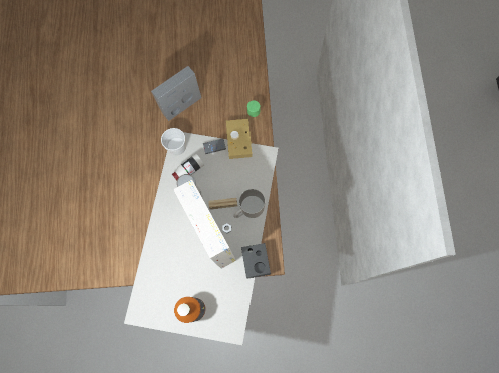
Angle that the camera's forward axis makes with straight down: 18 degrees
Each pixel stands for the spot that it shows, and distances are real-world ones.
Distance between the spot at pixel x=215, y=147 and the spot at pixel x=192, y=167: 107 mm
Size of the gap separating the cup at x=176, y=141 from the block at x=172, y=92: 61 mm
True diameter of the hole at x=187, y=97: 43 mm
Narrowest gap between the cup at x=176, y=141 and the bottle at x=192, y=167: 35 mm
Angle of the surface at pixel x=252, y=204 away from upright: 90 degrees
